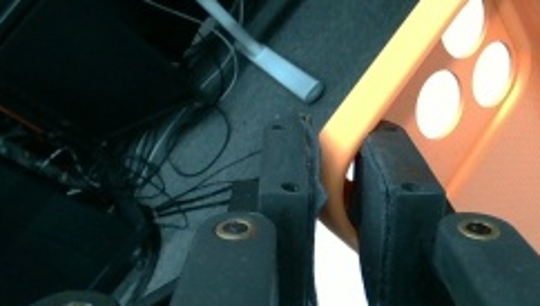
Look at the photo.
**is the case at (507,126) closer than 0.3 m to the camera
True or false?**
true

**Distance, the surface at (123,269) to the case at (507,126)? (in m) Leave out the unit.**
1.43

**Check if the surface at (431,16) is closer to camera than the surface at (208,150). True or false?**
true

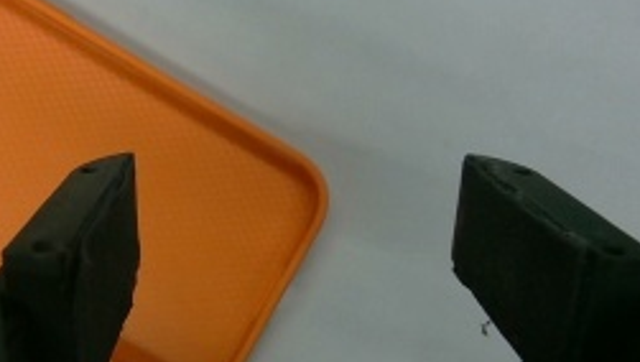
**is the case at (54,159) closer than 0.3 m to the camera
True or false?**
true

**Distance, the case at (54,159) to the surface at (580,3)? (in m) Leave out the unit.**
0.16

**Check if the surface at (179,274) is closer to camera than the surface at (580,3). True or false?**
true

